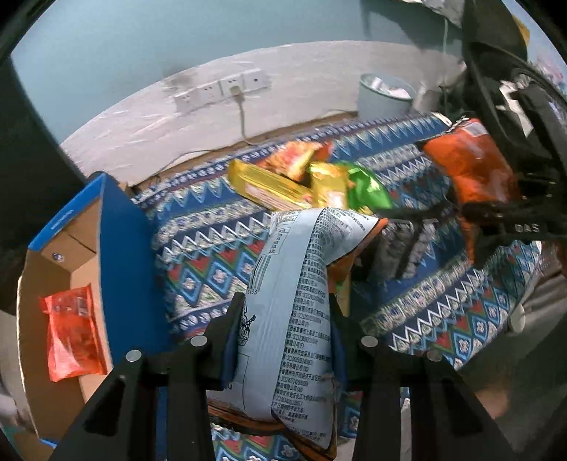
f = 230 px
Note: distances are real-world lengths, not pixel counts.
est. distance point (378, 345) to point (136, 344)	18.1 centimetres
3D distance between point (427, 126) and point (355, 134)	18.6 centimetres
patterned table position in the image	(211, 250)
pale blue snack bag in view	yes
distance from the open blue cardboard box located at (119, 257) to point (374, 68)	112.2 centimetres
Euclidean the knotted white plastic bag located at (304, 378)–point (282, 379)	not in frame
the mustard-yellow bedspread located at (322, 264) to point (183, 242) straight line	can't see any mustard-yellow bedspread
